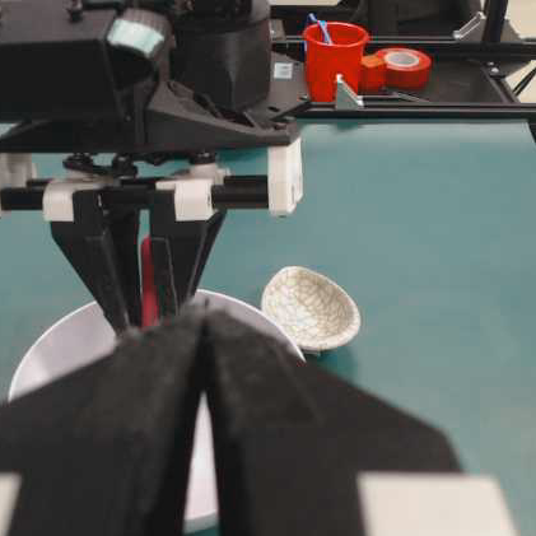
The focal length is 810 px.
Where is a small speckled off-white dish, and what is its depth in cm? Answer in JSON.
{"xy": [313, 307], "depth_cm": 50.8}
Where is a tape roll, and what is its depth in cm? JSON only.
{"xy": [404, 65], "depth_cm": 76.9}
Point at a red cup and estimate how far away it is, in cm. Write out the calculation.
Pixel: (334, 56)
Opposite edges: (306, 61), (360, 61)
Apparent span = 360 - 306 = 54 px
Physical span ≈ 5.1 cm
Depth = focal length × physical span / apparent span = 810 × 5.1 / 54 = 76.5 cm
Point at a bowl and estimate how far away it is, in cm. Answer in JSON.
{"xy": [55, 357], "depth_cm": 44.3}
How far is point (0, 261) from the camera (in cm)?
56.0
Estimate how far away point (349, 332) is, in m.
0.477
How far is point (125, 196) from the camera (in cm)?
31.9
